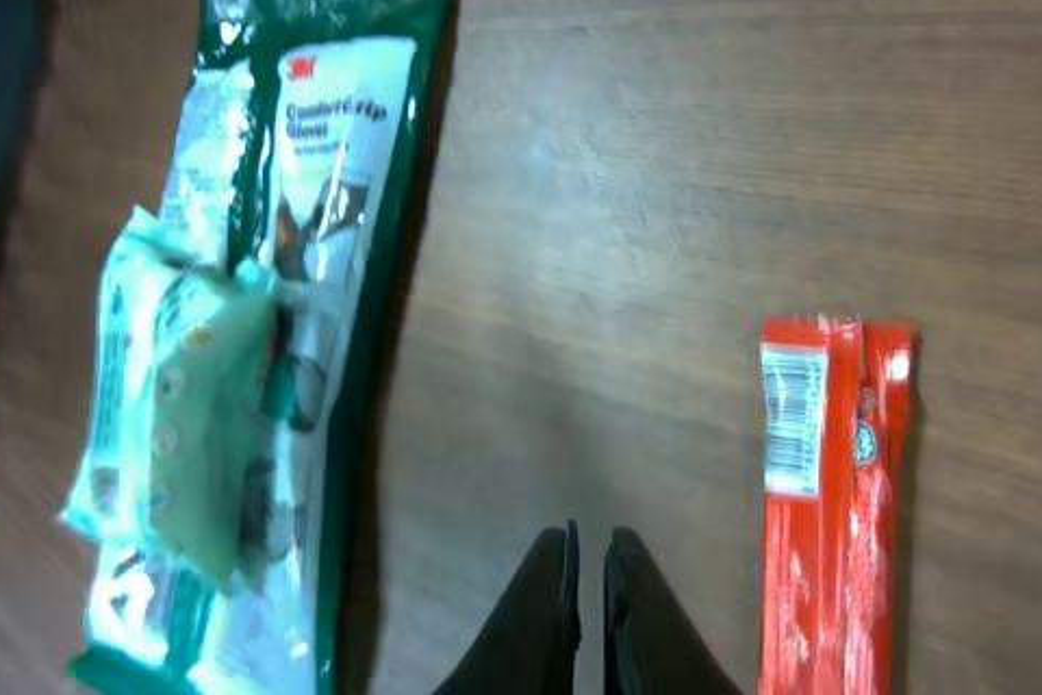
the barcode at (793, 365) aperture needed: 0.012 meters
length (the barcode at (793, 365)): 0.034 meters
